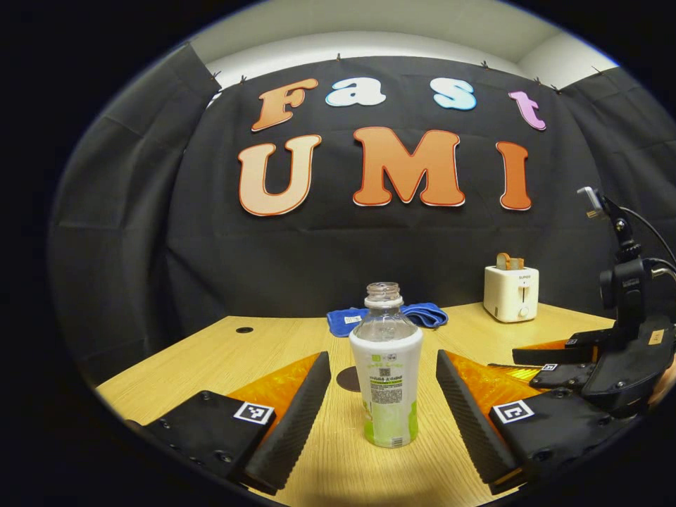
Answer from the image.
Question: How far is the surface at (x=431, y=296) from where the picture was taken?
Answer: 0.702m

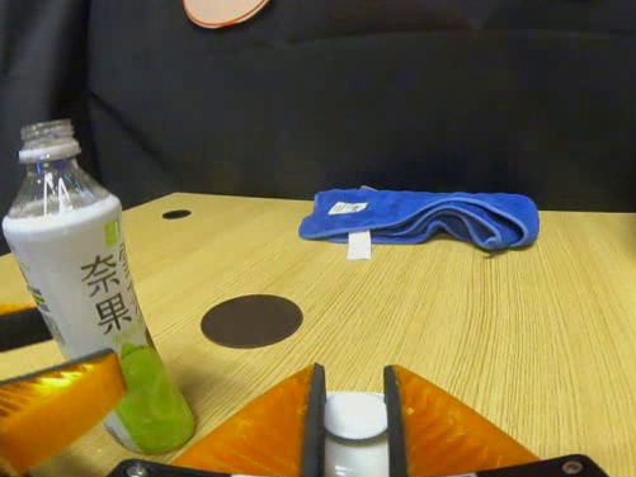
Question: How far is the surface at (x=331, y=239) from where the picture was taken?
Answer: 0.564m

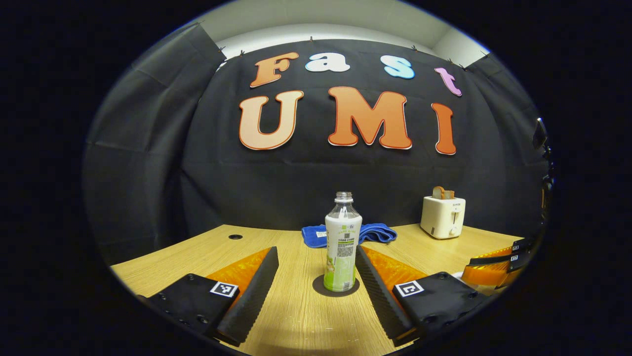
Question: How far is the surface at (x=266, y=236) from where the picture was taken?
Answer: 0.546m

